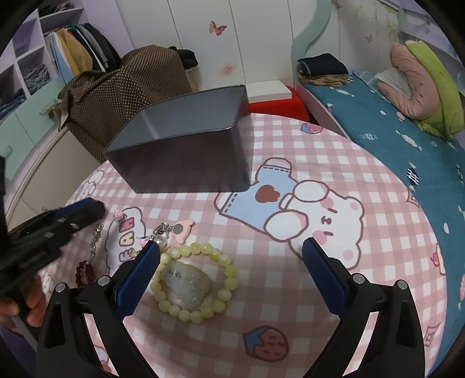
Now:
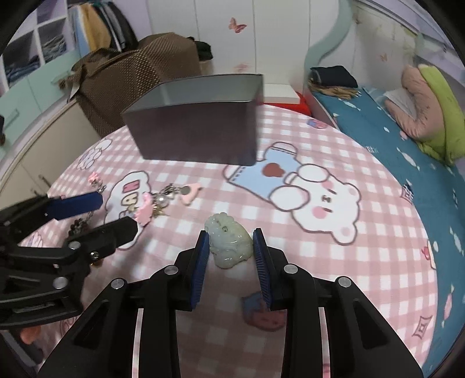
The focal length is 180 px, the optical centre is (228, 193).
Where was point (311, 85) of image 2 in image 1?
[301, 77]
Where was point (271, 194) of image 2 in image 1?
[266, 223]
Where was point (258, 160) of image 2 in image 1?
[250, 183]
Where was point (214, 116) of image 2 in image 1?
[194, 149]
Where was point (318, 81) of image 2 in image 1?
[307, 72]
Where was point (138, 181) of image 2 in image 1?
[132, 218]
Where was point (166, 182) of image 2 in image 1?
[159, 219]
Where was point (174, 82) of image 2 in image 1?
[153, 107]
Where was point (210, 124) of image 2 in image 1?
[192, 157]
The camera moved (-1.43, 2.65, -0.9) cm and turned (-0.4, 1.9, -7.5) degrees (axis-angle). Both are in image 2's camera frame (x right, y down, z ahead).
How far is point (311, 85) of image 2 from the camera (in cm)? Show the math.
Match in image 1: (301, 77)
Lens distortion: too large to triangulate
Depth ≈ 101.5 cm
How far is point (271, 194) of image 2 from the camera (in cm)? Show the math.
Match in image 1: (266, 223)
Lens distortion: small
With the camera's turn undone = (266, 223) rotated by (0.4, -1.9, 7.5) degrees = (256, 226)
Parallax in y = 226 - 194 = 32 px
Pixels from centre = 226 - 193 = 33 px
Depth = (focal length × move down - pixels from centre × move ahead) / parallax = (180 × 2.65 - 33 × (-0.9)) / 32 = (477 - (-29.7)) / 32 = 506.7 / 32 = 15.8 cm
